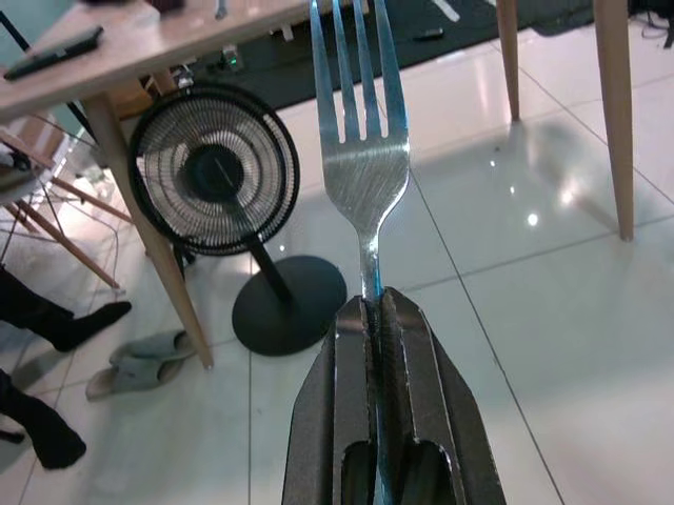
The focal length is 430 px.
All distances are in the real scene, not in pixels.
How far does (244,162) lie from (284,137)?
0.09 metres

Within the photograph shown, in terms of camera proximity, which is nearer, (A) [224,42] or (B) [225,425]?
(A) [224,42]

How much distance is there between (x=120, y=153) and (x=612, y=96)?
901 millimetres

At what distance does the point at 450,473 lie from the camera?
0.06 meters

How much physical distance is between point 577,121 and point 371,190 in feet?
4.61

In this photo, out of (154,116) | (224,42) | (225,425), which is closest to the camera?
(224,42)

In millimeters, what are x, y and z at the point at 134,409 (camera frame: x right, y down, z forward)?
(-475, 368, 986)

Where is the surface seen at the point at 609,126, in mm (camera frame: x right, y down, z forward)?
(535, -248, 838)

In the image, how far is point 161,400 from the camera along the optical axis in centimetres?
98.9

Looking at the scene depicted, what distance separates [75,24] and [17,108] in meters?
0.31

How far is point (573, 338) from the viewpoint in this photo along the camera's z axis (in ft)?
2.81

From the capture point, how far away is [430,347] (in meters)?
0.08

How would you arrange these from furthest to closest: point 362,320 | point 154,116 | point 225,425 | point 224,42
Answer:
point 225,425 > point 154,116 > point 224,42 > point 362,320

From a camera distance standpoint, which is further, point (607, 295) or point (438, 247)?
point (438, 247)

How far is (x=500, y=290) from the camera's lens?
0.96 metres

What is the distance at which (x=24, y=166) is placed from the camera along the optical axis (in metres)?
1.03

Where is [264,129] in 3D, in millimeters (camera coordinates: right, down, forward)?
(-141, -232, 813)

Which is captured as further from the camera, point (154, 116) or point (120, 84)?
point (154, 116)

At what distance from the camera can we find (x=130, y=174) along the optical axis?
73.8cm

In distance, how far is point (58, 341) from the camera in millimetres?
1120

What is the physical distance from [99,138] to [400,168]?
755 mm

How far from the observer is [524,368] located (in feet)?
2.76

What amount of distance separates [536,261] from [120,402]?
1.03 meters
